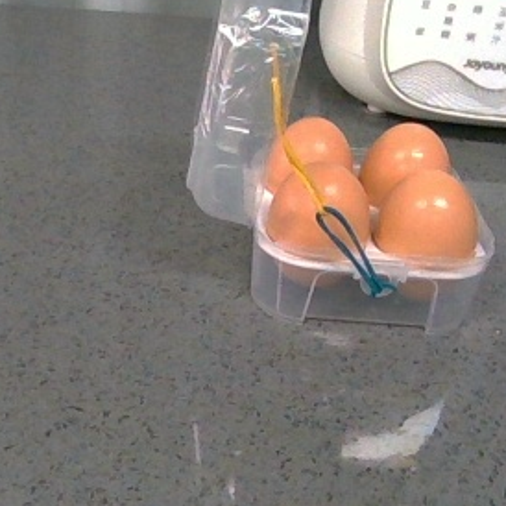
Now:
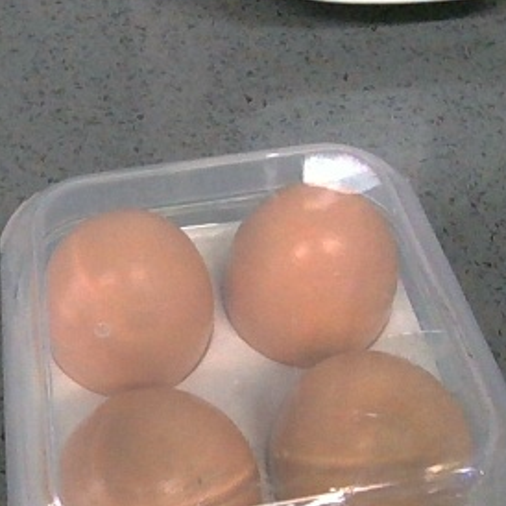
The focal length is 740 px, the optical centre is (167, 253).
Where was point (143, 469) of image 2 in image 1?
[319, 184]
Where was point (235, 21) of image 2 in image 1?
[373, 126]
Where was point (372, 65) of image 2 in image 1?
[456, 154]
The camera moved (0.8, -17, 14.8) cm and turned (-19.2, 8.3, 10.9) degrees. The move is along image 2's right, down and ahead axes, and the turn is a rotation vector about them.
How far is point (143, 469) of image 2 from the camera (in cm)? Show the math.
Match in image 1: (319, 184)
Lens distortion: small
Without the rotation = (319, 184) rotated by (19.2, -8.3, -10.9) degrees = (177, -100)
Parallax in y = -100 - 469 = -569 px
Pixels from centre = -100 - 253 = -353 px
Depth = (focal length * move down - pixels from centre * move ahead) / parallax = (740 * (-17) - (-353) * 14.8) / (-569) = (-12580 - (-5224.4)) / (-569) = -7355.6 / (-569) = 12.9 cm
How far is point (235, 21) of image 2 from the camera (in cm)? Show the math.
Match in image 1: (373, 126)
Lens distortion: small
Without the rotation = (373, 126) rotated by (19.2, -8.3, -10.9) degrees = (225, -179)
Parallax in y = -179 - 21 = -200 px
Pixels from centre = -179 - 253 = -432 px
Depth = (focal length * move down - pixels from centre * move ahead) / parallax = (740 * (-17) - (-432) * 14.8) / (-200) = (-12580 - (-6393.6)) / (-200) = -6186.4 / (-200) = 30.9 cm
